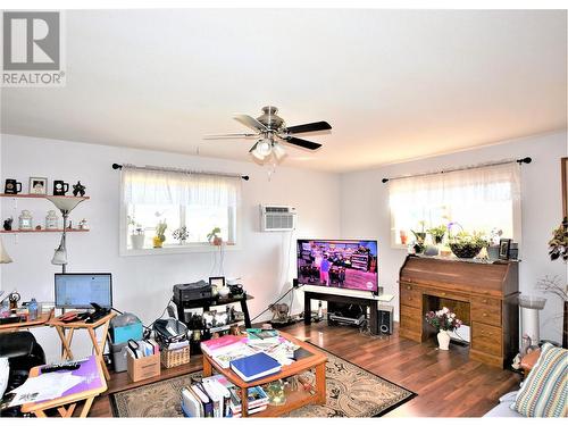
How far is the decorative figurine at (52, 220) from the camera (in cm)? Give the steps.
Edge pixels: (52, 209), (52, 229)
Real span across the line of sight: about 20.4 cm
Span in the image = 229 - 209 = 20 px
Focal length: about 300 px
Depth = focal length * real span / span in the image = 300 * 20.4 / 20 = 306.0 cm
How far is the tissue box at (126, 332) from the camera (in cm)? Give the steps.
Edge pixels: (109, 336), (143, 330)
Real span across the line of sight: about 35.0 cm
Span in the image = sqrt((143 - 109)^2 + (336 - 330)^2) = 35 px
Depth = focal length * real span / span in the image = 300 * 35.0 / 35 = 300.0 cm
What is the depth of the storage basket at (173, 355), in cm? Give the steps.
Edge pixels: (160, 357), (190, 357)
Real span across the line of sight: about 30.6 cm
Span in the image = 190 - 160 = 30 px
Depth = focal length * real span / span in the image = 300 * 30.6 / 30 = 306.0 cm
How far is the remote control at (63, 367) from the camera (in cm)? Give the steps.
Edge pixels: (40, 369), (80, 366)
Real span across the line of sight: about 24.6 cm
Span in the image = sqrt((80 - 40)^2 + (369 - 366)^2) = 40 px
Depth = focal length * real span / span in the image = 300 * 24.6 / 40 = 184.5 cm
